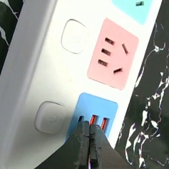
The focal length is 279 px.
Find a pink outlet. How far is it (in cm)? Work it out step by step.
Location: (113, 53)
Endpoints: (104, 83), (122, 28)
Apparent size = √((122 - 104)² + (83 - 28)²) = 58 px
True size ≈ 3.3 cm
Depth = focal length · true size / apparent size = 279 · 3.3 / 58 = 15.9 cm
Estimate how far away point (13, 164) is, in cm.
12.9
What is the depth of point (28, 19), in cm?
13.4
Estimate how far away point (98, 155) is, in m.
0.10
